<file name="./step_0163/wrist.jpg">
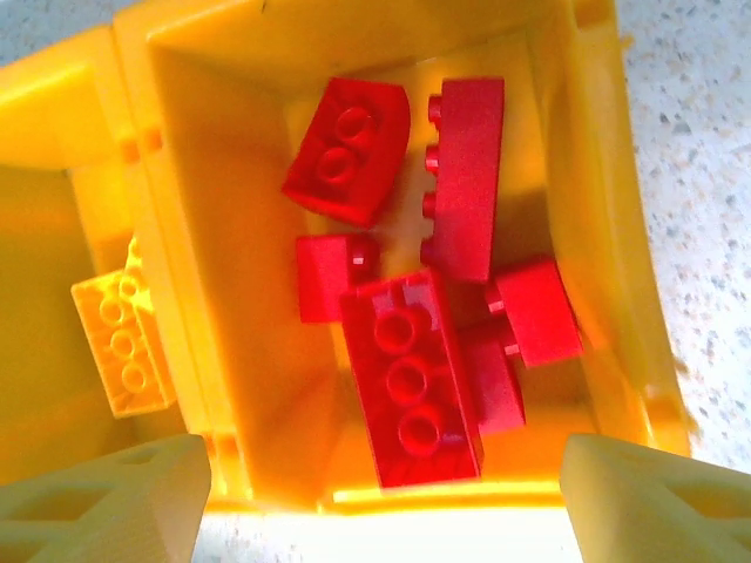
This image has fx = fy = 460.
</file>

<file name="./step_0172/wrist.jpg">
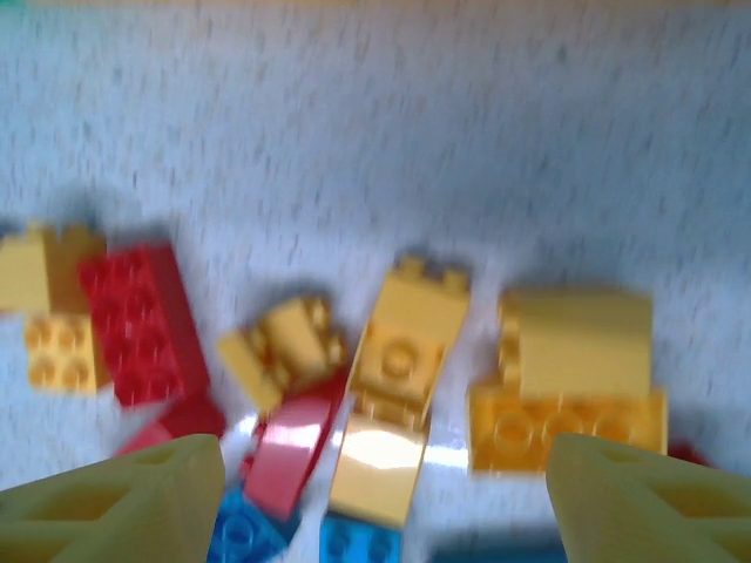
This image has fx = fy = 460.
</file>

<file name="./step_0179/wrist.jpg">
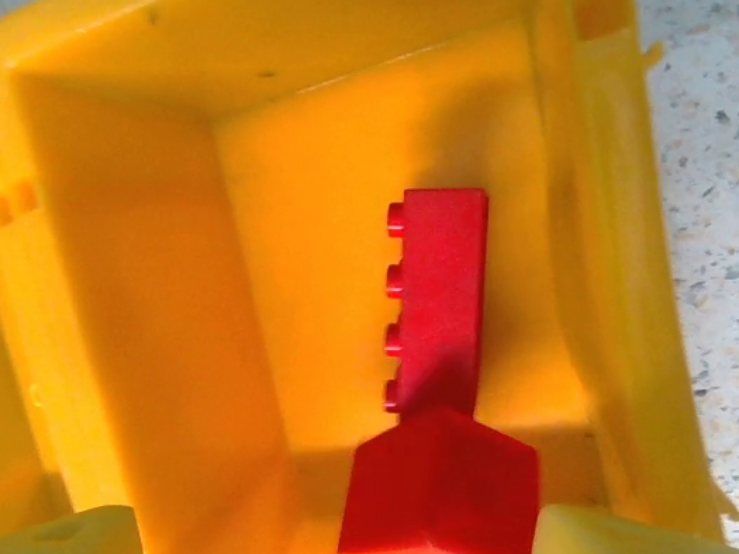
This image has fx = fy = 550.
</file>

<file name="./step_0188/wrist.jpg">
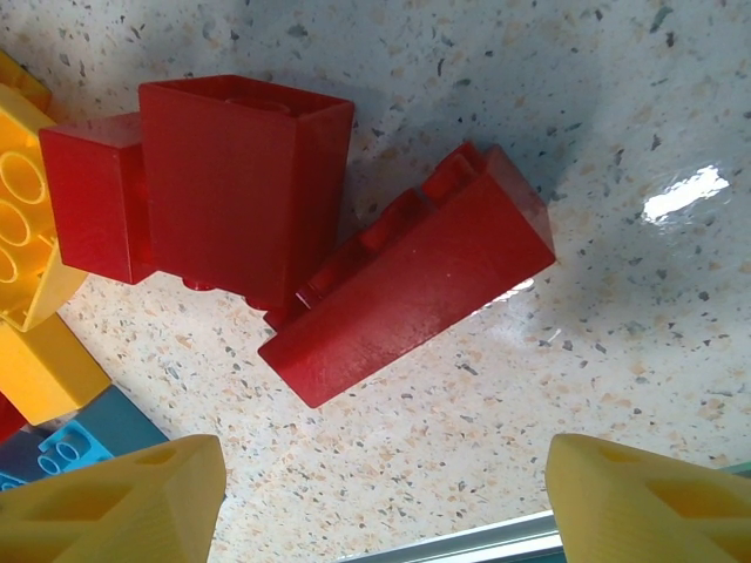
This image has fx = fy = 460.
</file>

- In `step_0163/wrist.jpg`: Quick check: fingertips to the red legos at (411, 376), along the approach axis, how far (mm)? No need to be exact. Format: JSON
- {"result_mm": 47}
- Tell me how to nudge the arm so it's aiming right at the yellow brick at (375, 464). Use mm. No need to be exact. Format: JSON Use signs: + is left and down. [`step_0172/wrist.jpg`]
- {"left_mm": 2, "down_mm": 66}
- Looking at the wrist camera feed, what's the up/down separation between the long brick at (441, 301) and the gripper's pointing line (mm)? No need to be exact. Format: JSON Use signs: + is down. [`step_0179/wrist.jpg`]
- {"down_mm": -18}
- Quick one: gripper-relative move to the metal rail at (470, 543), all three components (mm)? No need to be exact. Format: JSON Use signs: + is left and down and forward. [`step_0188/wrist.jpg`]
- {"left_mm": -31, "down_mm": 80, "forward_mm": 36}
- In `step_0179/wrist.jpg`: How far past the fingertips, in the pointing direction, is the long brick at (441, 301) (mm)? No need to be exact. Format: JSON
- {"result_mm": 57}
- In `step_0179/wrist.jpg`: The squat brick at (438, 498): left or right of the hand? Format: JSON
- {"result": "right"}
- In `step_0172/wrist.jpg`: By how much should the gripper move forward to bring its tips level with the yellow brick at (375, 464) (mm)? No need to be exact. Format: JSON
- {"result_mm": 59}
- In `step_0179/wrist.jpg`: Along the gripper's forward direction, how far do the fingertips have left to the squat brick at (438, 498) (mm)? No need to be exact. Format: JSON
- {"result_mm": 18}
